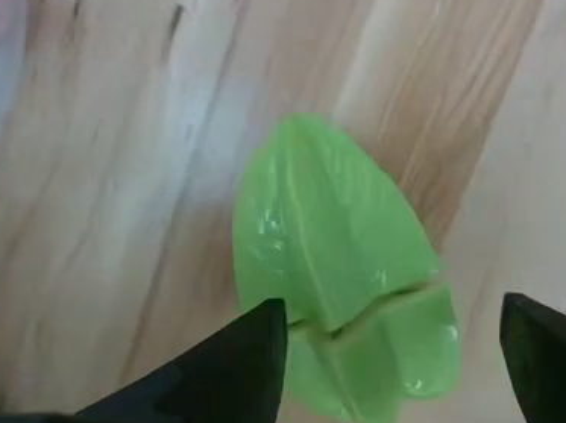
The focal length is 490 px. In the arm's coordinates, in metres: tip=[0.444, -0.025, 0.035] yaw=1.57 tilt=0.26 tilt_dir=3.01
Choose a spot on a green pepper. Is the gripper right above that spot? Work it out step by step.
Green pepper: pixel (340, 276)
Where the gripper would land: (390, 314)
Gap right in the image ≈ -0.012 m
Gap up in the image ≈ 0.009 m
Image right, in the arm's axes = (cos(yaw), sin(yaw)) = (cos(1.57), sin(1.57)) = (0.001, 1.000)
Image up, in the arm's axes = (-sin(yaw), cos(yaw)) = (-1.000, 0.001)
Move = gap right × image right + gap up × image up = -0.012 × (0.001, 1.000) + 0.009 × (-1.000, 0.001) = (-0.009, -0.012) m
Goal = tip + move = (0.444, -0.025) + (-0.009, -0.012) = (0.435, -0.037) m
Length of the move = √((-0.009)² + (-0.012)²) = 0.015 m
Lined up (within 0.02 m)? 0.015 < 0.02, so yes
